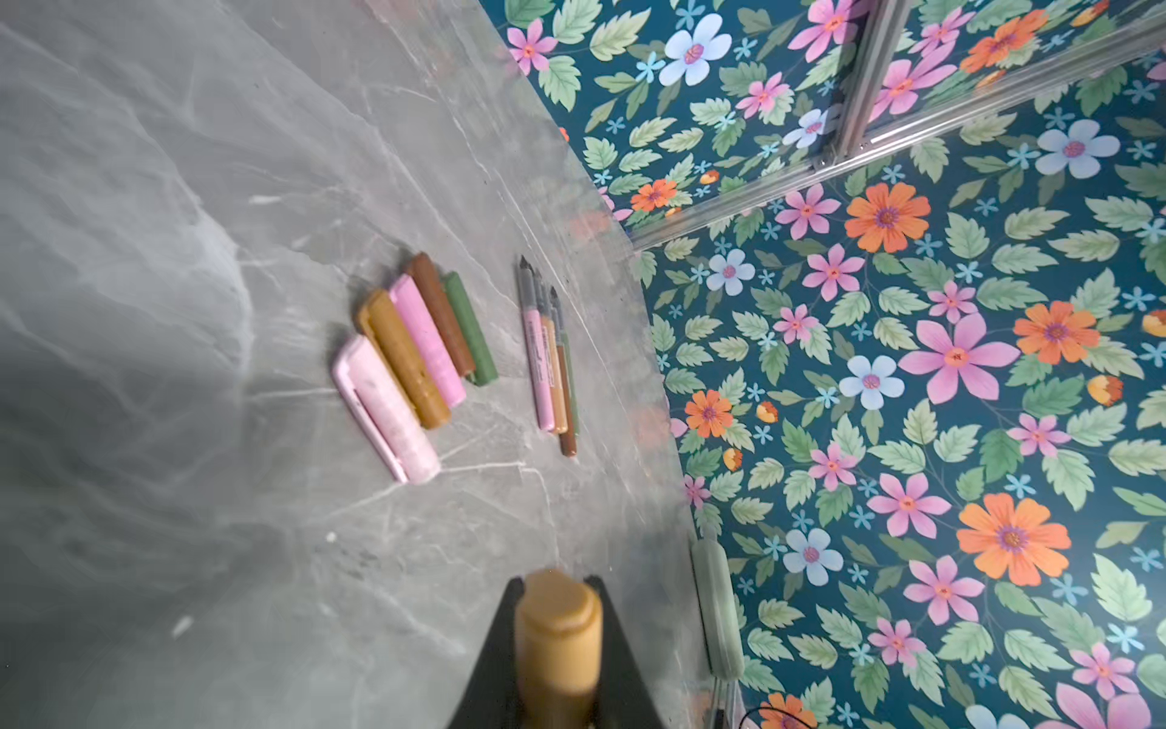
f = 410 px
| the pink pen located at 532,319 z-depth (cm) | 29 |
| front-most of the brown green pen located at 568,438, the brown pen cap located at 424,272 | brown pen cap |
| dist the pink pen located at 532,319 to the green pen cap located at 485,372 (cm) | 9 |
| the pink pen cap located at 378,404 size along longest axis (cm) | 6 |
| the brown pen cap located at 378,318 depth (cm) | 16 |
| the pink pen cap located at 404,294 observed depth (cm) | 18 |
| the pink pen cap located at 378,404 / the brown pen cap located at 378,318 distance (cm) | 3 |
